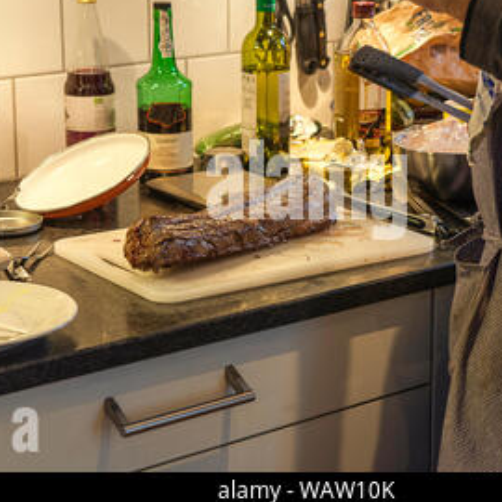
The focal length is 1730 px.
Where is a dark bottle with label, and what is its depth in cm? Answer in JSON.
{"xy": [166, 103], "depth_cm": 276.7}
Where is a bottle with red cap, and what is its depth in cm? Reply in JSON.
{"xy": [359, 92], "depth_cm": 293.3}
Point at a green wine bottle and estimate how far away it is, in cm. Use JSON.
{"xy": [266, 77], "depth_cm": 283.5}
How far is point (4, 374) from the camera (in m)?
2.10
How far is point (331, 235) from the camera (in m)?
2.53
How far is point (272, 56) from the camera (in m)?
2.85
